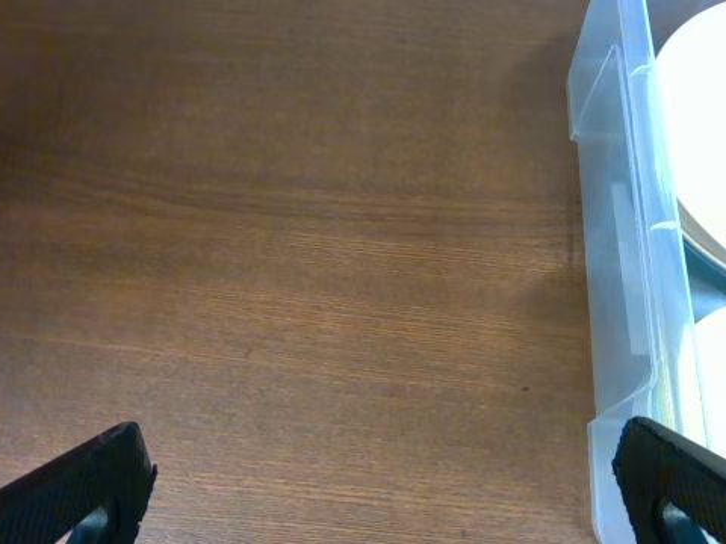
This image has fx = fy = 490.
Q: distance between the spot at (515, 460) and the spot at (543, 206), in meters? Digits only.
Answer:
0.173
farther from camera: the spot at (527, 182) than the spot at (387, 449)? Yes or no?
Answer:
yes
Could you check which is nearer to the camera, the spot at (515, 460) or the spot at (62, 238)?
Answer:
spot at (515, 460)
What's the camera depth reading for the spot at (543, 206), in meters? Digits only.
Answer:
0.343
